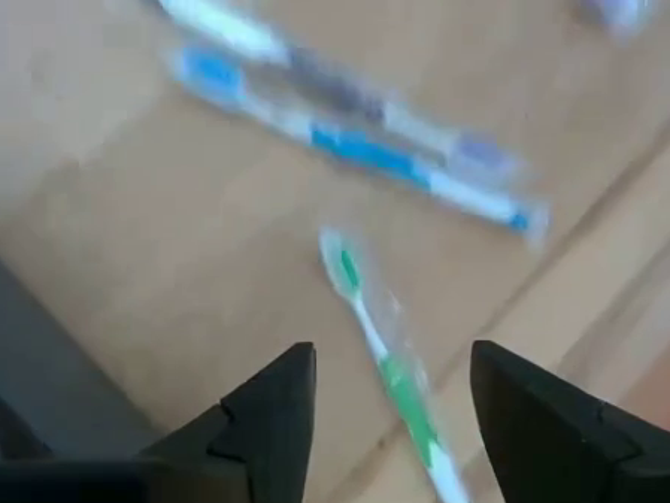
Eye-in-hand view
remaining stroke from the jaw tips to the green toothbrush seen at (387, 375) (mm): 109
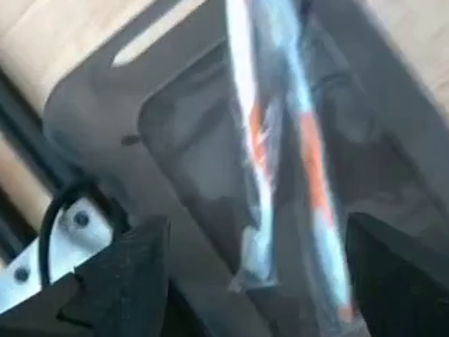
remaining stroke from the jaw tips to the grey bin seen at (182, 132) (mm): 160
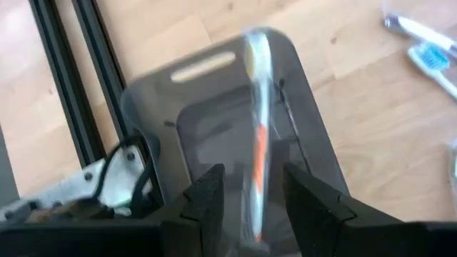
remaining stroke from the jaw tips to the dark grey bin seen at (214, 121) (mm): 142
